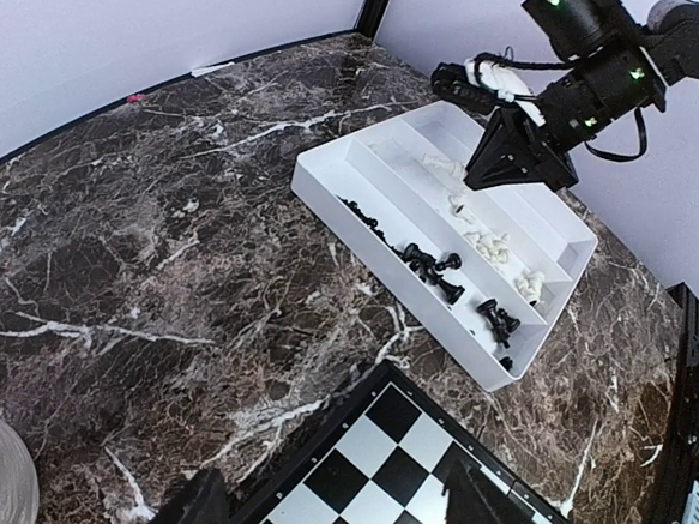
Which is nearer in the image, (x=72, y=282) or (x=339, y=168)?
(x=72, y=282)

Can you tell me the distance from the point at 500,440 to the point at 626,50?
32.7 cm

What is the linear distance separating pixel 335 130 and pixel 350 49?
22.3 centimetres

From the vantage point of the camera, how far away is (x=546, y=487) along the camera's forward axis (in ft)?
0.938

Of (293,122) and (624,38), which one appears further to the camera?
(293,122)

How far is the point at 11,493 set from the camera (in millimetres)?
143

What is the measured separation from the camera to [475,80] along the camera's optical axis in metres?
0.288

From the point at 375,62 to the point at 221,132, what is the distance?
30.5 centimetres

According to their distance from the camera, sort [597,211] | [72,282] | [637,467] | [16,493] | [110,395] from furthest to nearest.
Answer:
1. [597,211]
2. [637,467]
3. [72,282]
4. [110,395]
5. [16,493]

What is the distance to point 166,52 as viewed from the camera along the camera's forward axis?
0.410 metres

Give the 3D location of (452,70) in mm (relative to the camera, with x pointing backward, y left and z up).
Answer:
(-293, -82, 150)

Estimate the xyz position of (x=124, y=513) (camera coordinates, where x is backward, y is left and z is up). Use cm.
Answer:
(-19.3, 13.7, -15.5)

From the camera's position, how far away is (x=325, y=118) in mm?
457

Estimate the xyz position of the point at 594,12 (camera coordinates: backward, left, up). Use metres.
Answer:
(-0.236, -0.189, 0.190)

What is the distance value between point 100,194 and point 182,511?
0.324 meters

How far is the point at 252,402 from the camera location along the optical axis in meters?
0.261

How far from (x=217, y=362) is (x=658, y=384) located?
499 mm

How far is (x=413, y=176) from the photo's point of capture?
0.440 meters

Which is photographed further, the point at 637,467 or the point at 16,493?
the point at 637,467

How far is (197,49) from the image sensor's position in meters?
0.447

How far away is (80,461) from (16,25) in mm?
363

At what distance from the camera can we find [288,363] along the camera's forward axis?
0.285m

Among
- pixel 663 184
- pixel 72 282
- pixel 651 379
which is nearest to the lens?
pixel 72 282
